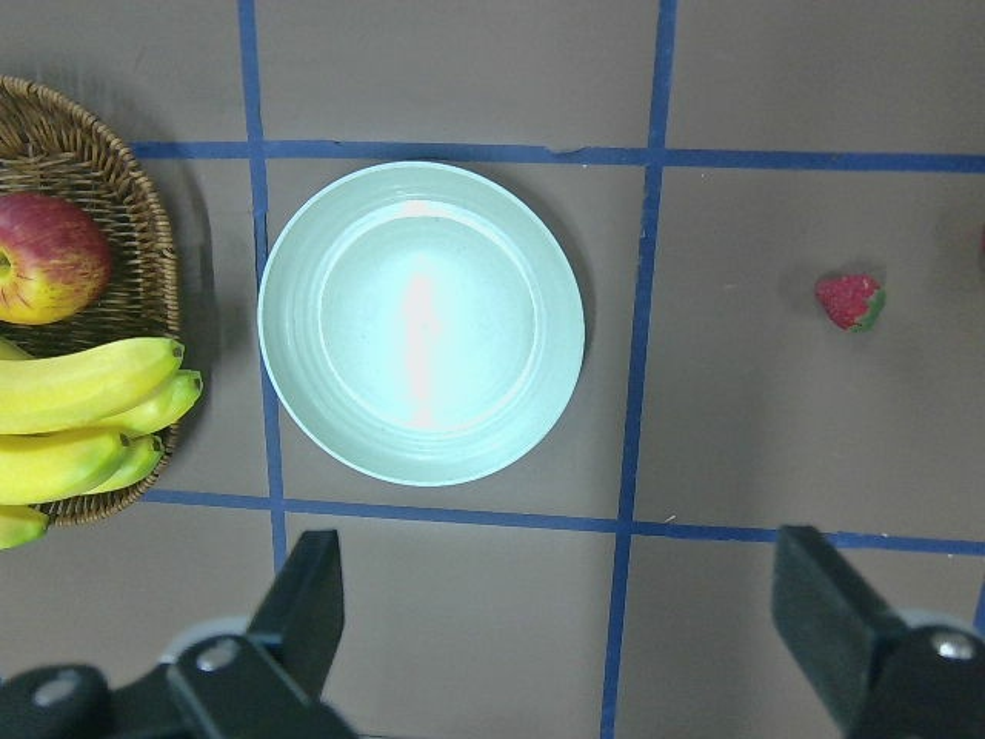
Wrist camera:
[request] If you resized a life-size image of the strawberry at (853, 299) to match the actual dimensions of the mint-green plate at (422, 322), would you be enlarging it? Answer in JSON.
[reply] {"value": "yes"}
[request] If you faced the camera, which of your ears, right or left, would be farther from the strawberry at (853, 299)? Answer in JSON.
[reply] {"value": "right"}
